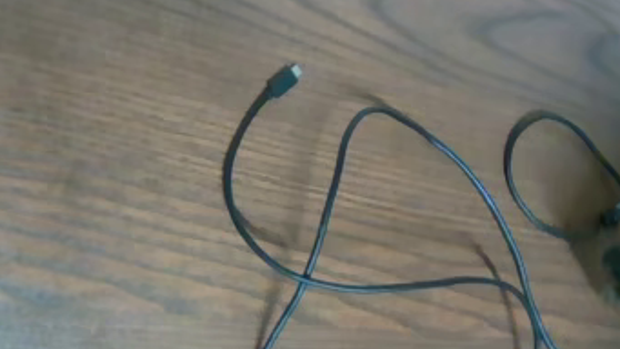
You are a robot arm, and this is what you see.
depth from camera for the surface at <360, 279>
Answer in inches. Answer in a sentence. In camera coordinates, the surface at <360, 279> has a depth of 16.6 in.
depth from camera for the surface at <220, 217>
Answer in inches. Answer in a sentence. In camera coordinates, the surface at <220, 217> has a depth of 14.8 in.
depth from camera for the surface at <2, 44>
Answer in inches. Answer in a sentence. In camera coordinates, the surface at <2, 44> has a depth of 12.7 in.
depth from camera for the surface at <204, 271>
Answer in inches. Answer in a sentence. In camera coordinates, the surface at <204, 271> has a depth of 14.4 in.
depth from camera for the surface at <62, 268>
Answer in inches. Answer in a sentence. In camera coordinates, the surface at <62, 268> has a depth of 12.7 in.
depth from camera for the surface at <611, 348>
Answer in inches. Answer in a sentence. In camera coordinates, the surface at <611, 348> has a depth of 21.3 in.
